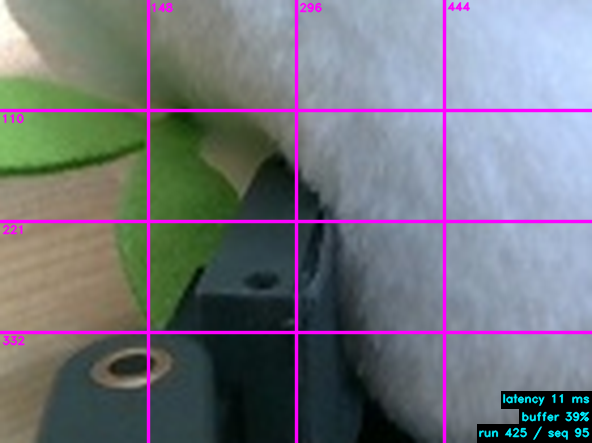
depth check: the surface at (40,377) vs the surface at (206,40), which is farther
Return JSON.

{"answer": "surface at (40,377)"}

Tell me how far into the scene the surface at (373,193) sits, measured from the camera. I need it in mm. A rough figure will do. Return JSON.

{"answer_mm": 90}

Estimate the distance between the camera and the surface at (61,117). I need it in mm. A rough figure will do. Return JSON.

{"answer_mm": 115}

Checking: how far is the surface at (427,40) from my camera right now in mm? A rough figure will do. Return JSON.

{"answer_mm": 89}

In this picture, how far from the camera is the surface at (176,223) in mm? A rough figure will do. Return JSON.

{"answer_mm": 110}

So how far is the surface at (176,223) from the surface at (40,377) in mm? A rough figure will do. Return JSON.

{"answer_mm": 46}

